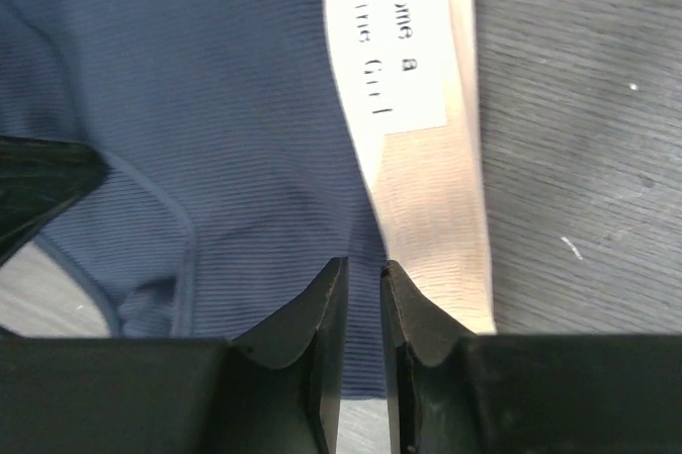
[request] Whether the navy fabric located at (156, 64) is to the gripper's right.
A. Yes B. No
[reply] B
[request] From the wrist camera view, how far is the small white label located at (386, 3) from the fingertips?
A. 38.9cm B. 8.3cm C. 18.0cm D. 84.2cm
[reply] B
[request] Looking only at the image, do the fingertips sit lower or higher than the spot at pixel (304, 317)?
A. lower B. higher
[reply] B
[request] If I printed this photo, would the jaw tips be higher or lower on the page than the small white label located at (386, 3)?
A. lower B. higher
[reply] A
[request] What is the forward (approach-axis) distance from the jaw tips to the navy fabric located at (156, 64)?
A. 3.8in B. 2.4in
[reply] B
